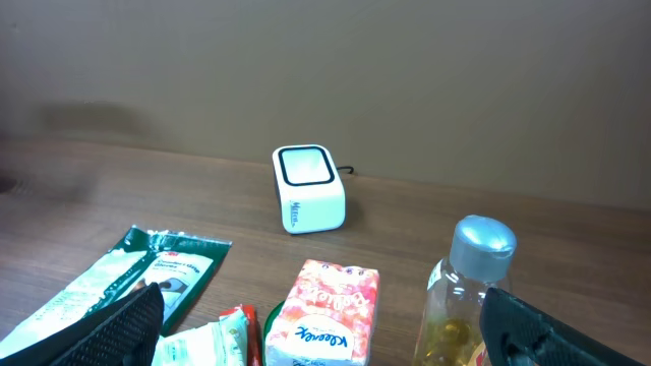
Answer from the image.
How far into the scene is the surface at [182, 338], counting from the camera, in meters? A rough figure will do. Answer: Approx. 0.26 meters.
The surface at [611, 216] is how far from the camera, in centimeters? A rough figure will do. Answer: Approx. 52 centimeters.
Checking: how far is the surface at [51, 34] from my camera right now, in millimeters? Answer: Approx. 680 millimeters.
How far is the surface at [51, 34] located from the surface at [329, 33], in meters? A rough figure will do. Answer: Approx. 0.59 meters.
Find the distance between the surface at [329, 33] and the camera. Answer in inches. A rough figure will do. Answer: Approx. 22 inches.
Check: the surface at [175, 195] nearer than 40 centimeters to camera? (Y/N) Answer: N.
